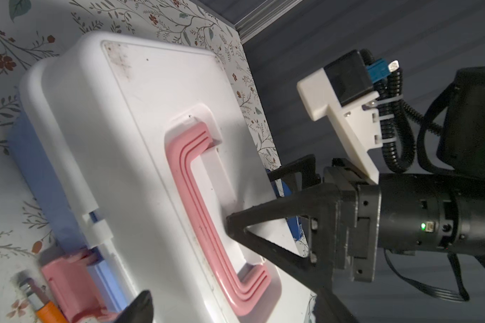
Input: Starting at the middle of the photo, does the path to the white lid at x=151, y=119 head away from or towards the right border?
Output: Away from
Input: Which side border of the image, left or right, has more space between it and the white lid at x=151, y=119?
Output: Right
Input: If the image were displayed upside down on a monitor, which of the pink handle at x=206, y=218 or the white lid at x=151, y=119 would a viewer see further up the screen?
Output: The pink handle
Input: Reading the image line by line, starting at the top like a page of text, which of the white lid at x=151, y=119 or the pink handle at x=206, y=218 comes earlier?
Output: The white lid
